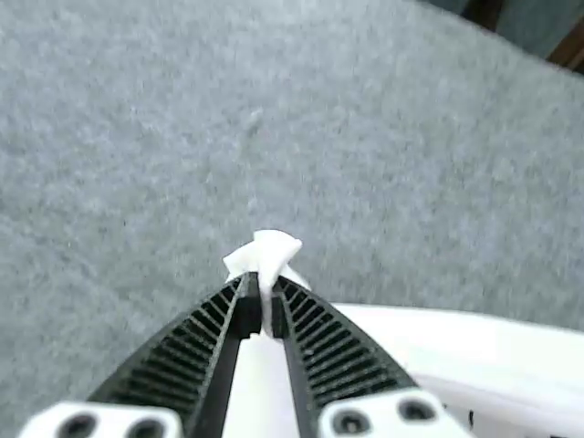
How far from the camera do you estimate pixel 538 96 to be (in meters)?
0.289

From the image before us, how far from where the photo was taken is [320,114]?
0.271 metres

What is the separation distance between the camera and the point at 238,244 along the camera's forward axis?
0.231 metres

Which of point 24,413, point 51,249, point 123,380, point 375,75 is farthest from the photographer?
point 375,75

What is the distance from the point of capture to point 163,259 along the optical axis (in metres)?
0.225

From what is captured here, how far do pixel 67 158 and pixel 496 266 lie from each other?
25.6 cm

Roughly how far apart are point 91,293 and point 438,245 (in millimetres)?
190

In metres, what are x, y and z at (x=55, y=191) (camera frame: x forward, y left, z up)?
(0.238, 0.130, 0.014)

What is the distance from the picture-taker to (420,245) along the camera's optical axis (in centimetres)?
23.7

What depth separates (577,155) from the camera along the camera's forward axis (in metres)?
0.270

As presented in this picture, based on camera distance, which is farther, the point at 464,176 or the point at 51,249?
the point at 464,176

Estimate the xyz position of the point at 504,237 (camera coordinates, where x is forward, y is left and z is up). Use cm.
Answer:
(24.2, -12.9, -1.3)

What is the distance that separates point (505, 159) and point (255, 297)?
219mm

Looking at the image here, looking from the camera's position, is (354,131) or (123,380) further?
(354,131)

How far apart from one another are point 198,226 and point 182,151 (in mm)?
51

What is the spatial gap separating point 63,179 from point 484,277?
0.245 meters

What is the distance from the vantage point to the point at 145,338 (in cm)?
20.8

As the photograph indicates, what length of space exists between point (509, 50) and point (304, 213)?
205 mm

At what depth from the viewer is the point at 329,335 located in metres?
0.095

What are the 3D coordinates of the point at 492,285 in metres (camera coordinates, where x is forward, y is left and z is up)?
(0.230, -0.115, -0.038)

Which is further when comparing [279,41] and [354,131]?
[279,41]

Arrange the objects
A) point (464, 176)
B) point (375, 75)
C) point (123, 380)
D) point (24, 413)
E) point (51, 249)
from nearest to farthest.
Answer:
point (123, 380)
point (24, 413)
point (51, 249)
point (464, 176)
point (375, 75)

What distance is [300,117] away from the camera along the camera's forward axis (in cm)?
27.0
